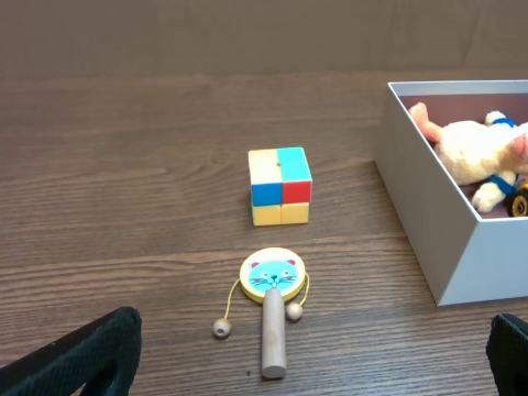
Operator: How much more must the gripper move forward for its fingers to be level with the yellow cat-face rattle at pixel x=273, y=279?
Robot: 14.2 centimetres
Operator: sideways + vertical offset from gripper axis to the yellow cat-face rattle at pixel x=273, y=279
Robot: 3.1 centimetres to the left, 9.9 centimetres down
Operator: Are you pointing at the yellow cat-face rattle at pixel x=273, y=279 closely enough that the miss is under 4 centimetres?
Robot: No
